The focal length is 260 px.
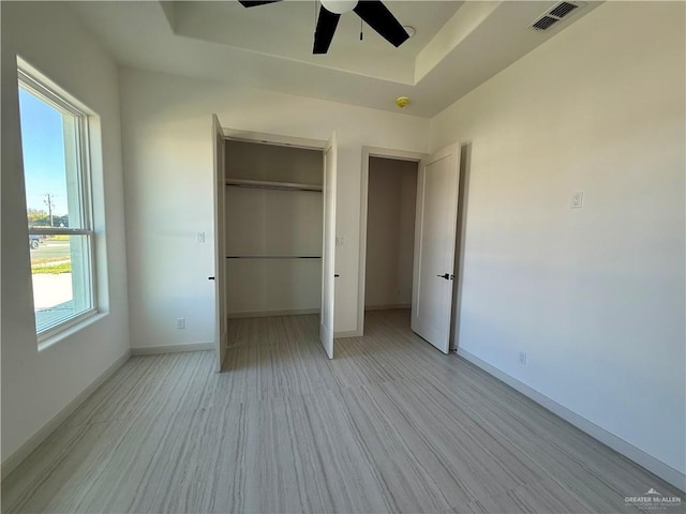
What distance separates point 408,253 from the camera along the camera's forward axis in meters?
4.91

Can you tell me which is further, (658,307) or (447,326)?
(447,326)

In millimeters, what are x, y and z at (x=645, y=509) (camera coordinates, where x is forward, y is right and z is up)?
(1324, 1533, -1278)

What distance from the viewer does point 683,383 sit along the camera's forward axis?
4.68 ft

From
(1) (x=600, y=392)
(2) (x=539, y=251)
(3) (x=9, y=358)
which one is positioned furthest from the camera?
(2) (x=539, y=251)

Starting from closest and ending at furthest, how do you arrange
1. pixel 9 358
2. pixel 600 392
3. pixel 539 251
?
pixel 9 358 → pixel 600 392 → pixel 539 251

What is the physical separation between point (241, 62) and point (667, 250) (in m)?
3.42

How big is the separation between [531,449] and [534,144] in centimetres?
229

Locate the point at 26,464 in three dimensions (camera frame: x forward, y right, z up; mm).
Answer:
(1482, -1796, -1176)

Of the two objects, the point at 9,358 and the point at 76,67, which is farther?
the point at 76,67

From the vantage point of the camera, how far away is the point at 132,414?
1.90 m

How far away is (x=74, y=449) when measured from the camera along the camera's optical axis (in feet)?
5.23

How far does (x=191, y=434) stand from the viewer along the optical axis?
5.70ft

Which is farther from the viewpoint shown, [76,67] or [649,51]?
[76,67]

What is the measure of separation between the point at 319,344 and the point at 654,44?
11.7 ft

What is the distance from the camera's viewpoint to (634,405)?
1.62m

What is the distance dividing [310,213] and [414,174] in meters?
2.01

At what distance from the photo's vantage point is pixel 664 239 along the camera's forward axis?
4.87 ft

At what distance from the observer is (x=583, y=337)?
6.13ft

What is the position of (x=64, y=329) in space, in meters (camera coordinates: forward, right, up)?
(1.92, -2.04, -0.53)

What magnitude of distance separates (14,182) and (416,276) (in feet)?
11.9

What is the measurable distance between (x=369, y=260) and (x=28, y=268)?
3.99 meters

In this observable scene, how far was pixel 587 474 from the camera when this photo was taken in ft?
4.97
